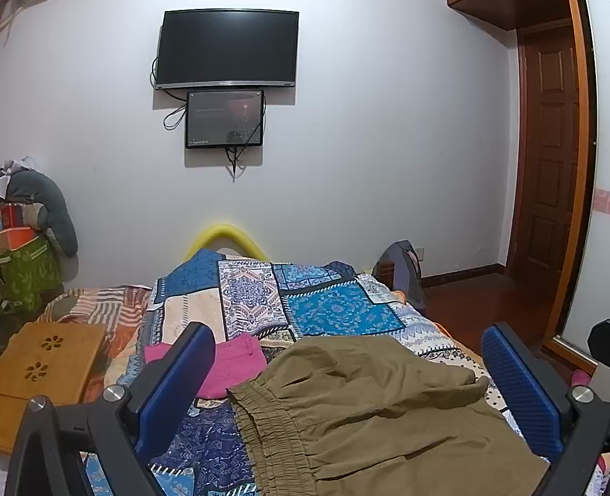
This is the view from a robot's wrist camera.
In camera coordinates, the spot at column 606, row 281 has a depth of 0.94 m.
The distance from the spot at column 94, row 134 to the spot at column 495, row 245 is 2.93 m.
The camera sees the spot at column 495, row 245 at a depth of 2.32 m.
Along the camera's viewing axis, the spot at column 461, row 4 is 1.55 m out.
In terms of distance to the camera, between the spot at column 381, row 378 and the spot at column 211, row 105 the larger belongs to the spot at column 211, row 105.
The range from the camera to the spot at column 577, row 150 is 1.48 m.
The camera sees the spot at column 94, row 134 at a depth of 1.39 m.
